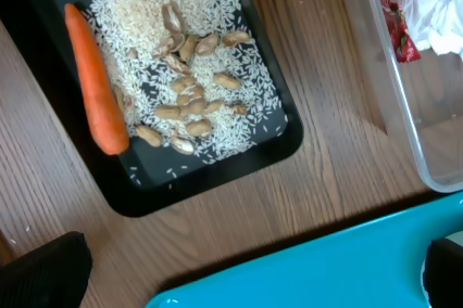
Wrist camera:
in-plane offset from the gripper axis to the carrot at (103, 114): Left 13.6cm and down 5.2cm.
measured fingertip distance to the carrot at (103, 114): 25.5cm.
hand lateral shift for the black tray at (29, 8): Left 19.7cm.
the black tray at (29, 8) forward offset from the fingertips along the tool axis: 24.4cm.
